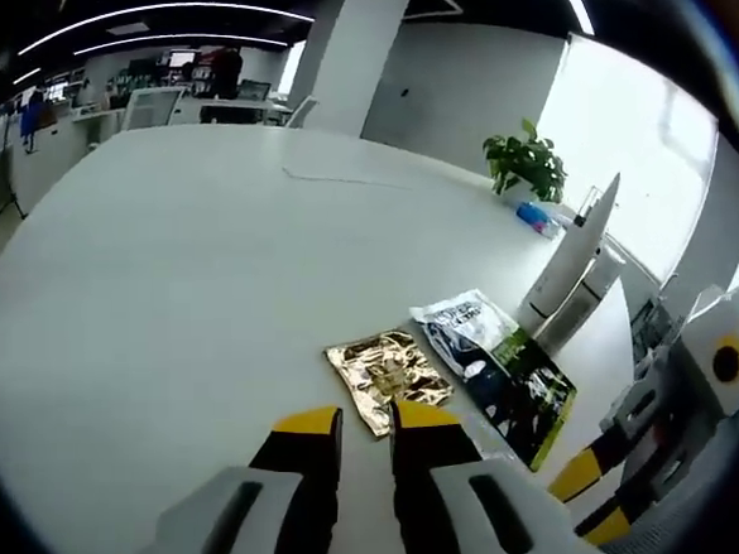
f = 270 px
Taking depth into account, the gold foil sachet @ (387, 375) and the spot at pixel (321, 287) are 9 cm apart.
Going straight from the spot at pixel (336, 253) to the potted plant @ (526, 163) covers 91 cm.
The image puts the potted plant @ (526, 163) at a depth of 80 cm.
